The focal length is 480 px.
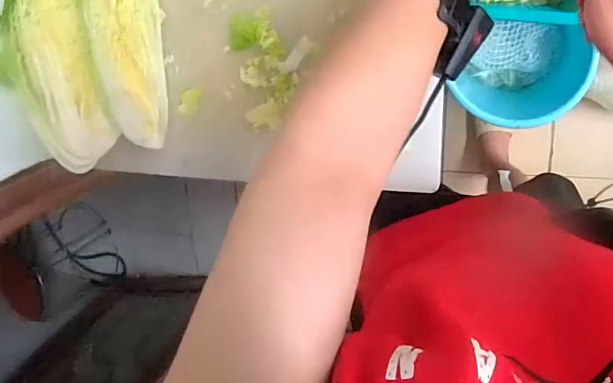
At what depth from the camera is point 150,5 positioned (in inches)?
23.03

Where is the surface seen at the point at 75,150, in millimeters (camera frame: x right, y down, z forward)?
(-343, -50, 638)

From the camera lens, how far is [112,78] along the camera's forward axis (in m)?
0.574

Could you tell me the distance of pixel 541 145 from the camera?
1293 millimetres

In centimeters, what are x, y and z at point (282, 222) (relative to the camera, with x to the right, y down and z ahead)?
(-1.4, 1.7, 26.5)

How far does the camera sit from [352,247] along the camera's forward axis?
11.31 inches

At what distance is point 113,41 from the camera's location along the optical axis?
21.89 inches

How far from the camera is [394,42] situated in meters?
0.318

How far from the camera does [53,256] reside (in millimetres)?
2170

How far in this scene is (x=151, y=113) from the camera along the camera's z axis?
0.580 m

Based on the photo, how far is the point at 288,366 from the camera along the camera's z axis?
0.729 feet
